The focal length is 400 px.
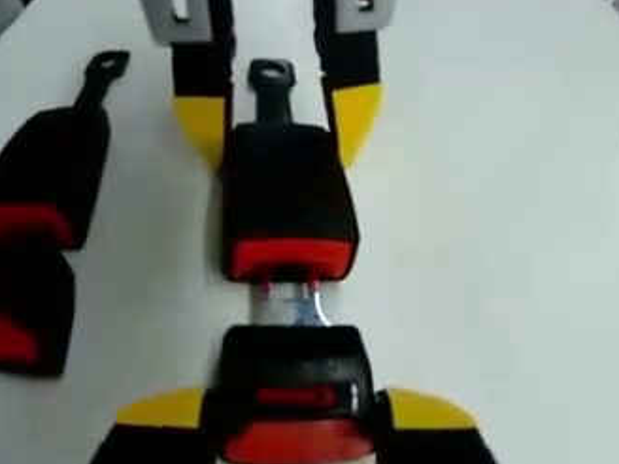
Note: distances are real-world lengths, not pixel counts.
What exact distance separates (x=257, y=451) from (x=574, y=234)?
0.687 ft

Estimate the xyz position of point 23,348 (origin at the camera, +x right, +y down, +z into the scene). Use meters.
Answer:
(-0.093, 0.040, 0.103)

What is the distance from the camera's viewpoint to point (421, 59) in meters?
0.28

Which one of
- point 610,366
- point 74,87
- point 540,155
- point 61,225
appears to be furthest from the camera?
point 540,155

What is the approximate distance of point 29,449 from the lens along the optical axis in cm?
10.3

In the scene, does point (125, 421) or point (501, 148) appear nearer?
point (125, 421)

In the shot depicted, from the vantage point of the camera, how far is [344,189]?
15.4 cm

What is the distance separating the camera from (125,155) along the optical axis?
0.18m

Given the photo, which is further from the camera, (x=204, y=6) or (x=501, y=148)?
(x=501, y=148)

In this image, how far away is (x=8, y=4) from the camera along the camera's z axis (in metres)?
0.26

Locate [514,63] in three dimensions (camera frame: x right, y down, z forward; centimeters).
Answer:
(19.3, -15.4, 31.3)

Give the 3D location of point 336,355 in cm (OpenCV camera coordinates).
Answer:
(0.9, 3.8, 11.9)

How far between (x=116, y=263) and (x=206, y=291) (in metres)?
0.04

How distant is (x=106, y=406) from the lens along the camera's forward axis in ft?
0.40

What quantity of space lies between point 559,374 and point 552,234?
8.3cm

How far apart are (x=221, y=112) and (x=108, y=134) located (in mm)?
71

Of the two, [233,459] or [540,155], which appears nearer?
[233,459]

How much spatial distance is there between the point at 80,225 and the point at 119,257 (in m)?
0.02

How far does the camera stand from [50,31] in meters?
0.25

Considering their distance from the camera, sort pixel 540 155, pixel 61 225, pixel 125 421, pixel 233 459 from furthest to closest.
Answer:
1. pixel 540 155
2. pixel 61 225
3. pixel 233 459
4. pixel 125 421

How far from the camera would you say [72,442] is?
0.11 m

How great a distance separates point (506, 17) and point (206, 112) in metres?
0.42

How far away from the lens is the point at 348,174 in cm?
19.8
